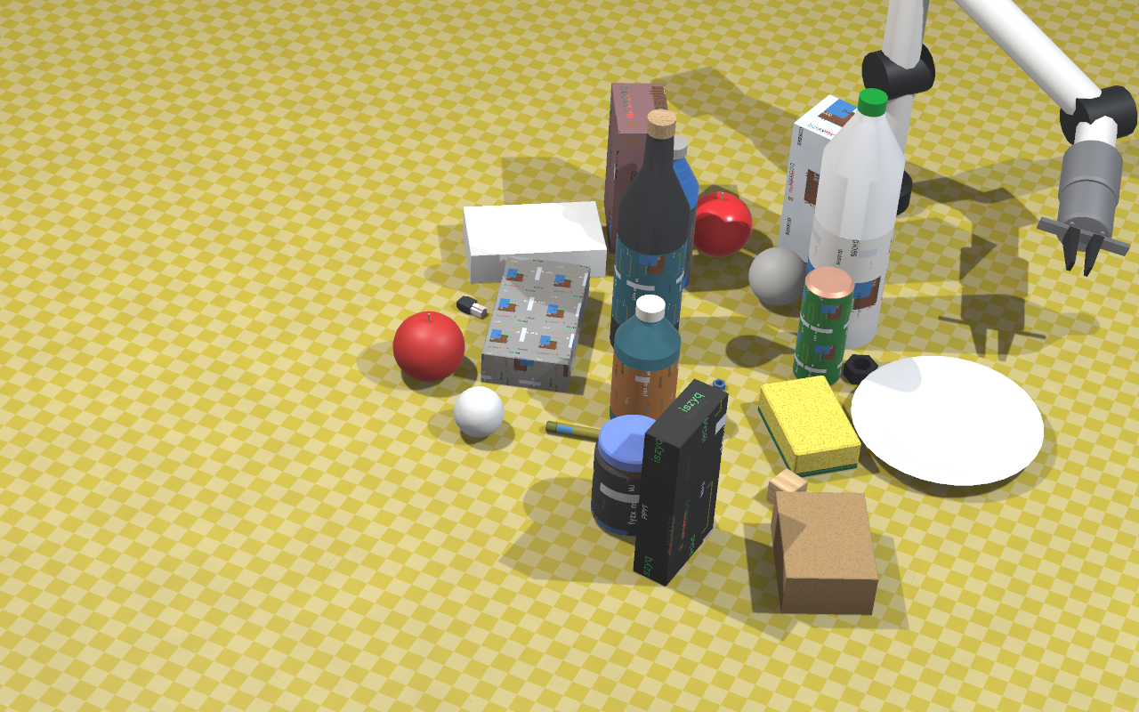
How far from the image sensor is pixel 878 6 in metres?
3.107

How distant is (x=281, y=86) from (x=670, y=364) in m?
0.787

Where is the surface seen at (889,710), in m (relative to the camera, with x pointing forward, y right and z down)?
(2.156, 0.302, 0.335)

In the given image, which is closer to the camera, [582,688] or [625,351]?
[582,688]

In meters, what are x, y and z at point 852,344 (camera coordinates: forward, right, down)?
(2.552, 0.317, -0.012)

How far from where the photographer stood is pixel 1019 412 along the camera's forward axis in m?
2.465

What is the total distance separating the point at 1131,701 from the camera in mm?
2177

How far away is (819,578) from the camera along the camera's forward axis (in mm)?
2213

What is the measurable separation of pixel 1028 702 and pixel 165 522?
87.0 cm

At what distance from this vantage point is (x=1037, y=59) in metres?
2.530

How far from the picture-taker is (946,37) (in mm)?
3054

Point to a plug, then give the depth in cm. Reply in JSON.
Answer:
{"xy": [471, 306], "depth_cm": 256.8}

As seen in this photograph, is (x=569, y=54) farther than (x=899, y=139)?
Yes

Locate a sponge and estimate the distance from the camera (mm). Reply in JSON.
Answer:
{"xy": [809, 426], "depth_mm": 2401}

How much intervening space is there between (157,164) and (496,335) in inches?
21.52

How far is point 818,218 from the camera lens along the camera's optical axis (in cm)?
247.3

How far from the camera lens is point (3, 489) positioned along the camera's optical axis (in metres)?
2.331

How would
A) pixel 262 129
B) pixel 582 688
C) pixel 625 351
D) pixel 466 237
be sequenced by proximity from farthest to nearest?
pixel 262 129
pixel 466 237
pixel 625 351
pixel 582 688

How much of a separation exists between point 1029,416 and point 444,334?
635mm
